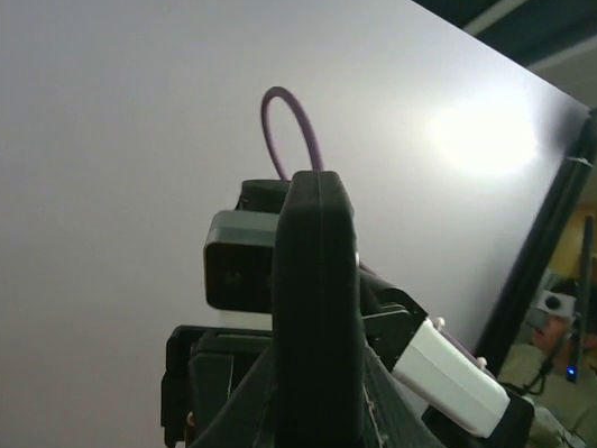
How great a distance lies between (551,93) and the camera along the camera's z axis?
30.16 inches

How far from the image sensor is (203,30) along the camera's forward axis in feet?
2.236

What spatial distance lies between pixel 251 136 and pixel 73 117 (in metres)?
0.268

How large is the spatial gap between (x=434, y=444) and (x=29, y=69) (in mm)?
771

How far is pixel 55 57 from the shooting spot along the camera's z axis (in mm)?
656

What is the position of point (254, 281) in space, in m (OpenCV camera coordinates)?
(-0.019, 0.025, 0.195)

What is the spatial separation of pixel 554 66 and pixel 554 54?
3.13 inches

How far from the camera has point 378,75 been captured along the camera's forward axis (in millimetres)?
722

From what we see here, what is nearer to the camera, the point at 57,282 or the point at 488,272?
the point at 57,282

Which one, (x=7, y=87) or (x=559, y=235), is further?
(x=559, y=235)

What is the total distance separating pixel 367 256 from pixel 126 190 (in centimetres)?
39.6

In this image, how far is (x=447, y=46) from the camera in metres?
0.737

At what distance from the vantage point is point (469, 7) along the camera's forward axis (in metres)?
2.566

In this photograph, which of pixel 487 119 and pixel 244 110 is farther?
pixel 487 119

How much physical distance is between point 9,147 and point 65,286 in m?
0.222

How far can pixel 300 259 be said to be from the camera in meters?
0.068

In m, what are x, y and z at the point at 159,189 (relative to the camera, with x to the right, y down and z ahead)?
(-0.214, -0.054, 0.683)

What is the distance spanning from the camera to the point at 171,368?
219 mm

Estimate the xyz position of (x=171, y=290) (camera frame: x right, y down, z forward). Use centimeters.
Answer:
(-19.8, 10.3, 69.1)

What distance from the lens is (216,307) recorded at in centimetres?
20.5

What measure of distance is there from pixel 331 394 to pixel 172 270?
661 millimetres
